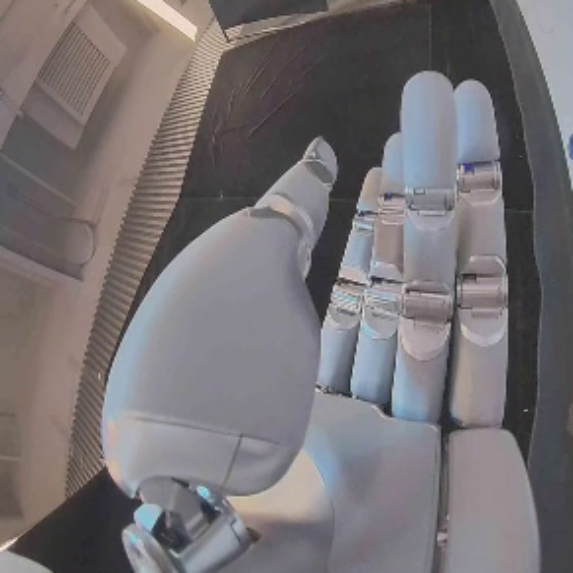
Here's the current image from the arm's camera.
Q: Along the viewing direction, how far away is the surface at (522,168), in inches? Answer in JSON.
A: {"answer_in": 20.0}
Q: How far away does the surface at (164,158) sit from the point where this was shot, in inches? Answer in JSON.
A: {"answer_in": 51.7}
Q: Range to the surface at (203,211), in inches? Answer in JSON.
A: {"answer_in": 40.0}
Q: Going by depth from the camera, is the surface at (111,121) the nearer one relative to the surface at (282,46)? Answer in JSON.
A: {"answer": false}
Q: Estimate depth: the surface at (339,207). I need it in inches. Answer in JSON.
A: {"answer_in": 29.0}
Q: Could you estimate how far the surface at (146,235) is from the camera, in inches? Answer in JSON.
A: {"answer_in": 47.3}
